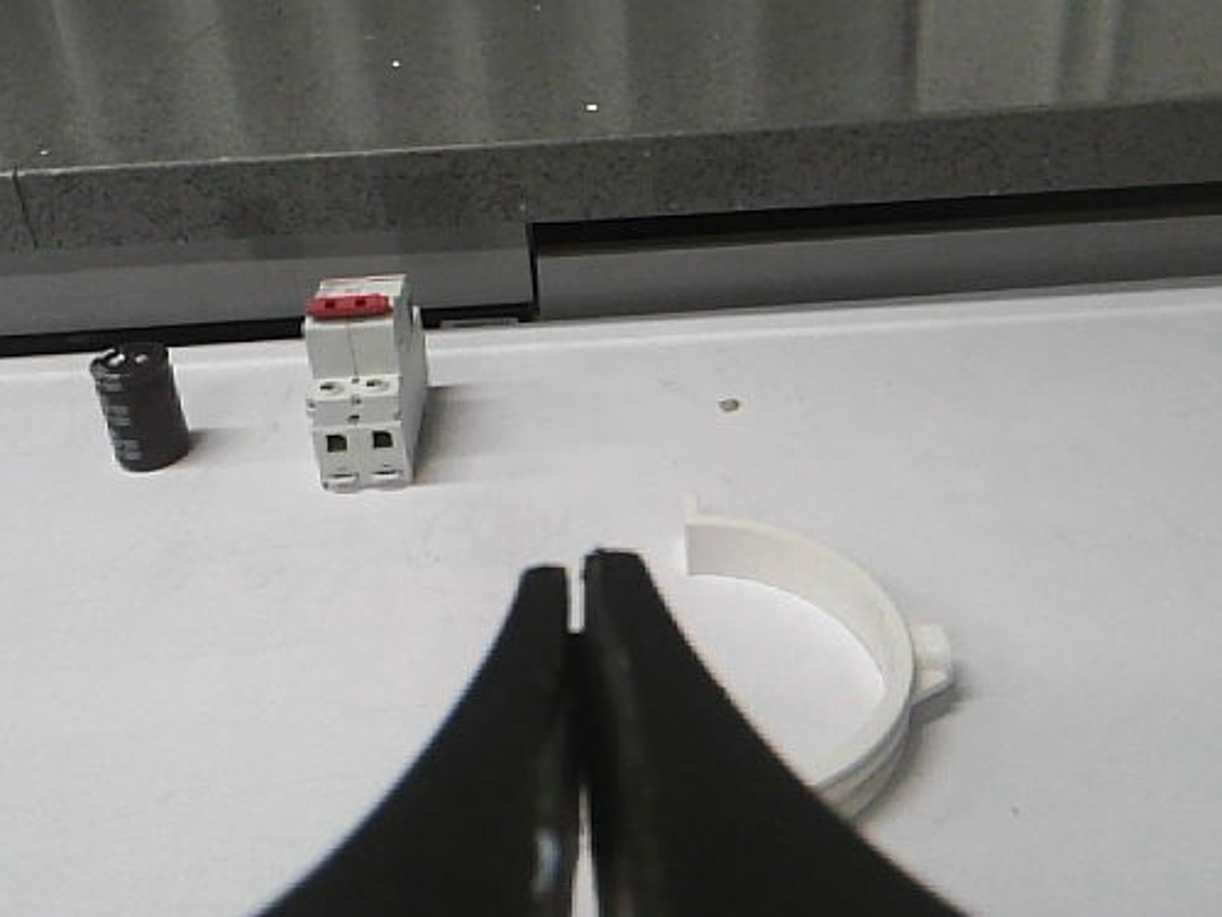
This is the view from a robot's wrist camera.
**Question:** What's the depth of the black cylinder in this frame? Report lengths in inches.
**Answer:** Approx. 19.1 in.

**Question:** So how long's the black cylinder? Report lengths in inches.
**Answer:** Approx. 2.1 in.

